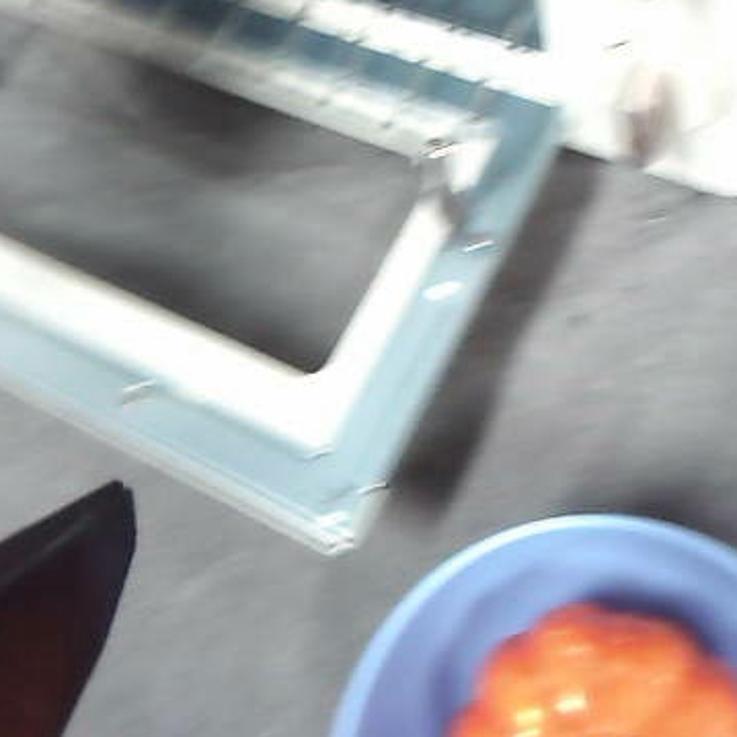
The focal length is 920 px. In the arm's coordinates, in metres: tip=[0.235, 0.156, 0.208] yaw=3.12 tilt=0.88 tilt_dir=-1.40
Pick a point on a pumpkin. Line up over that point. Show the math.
Pumpkin: pixel (604, 713)
Where the gripper would land: (581, 636)
Gap right in the picture ≈ 0.004 m
Gap up in the picture ≈ -0.018 m
Picture right, in the arm's axes = (cos(yaw), sin(yaw)) = (cos(3.12), sin(3.12)) = (-1.000, 0.022)
Picture up, in the arm's axes = (-sin(yaw), cos(yaw)) = (-0.022, -1.000)
Move = gap right · picture right + gap up · picture up = 0.004 · (-1.000, 0.022) + (-0.018) · (-0.022, -1.000) = (-0.004, 0.018) m
Target = tip + move = (0.235, 0.156) + (-0.004, 0.018) = (0.231, 0.174) m
Distance to move = √((-0.004)² + 0.018²) = 0.018 m
Lined up already (within 0.02 m)? 0.018 < 0.02, so yes
